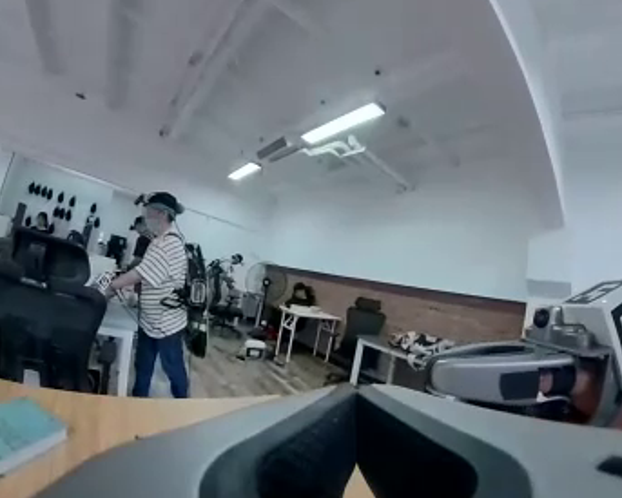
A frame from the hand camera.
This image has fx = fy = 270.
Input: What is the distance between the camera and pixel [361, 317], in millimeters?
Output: 3439
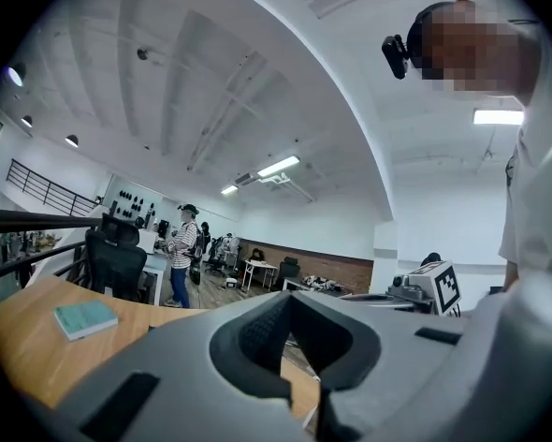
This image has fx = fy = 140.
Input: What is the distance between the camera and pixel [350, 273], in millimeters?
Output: 2592
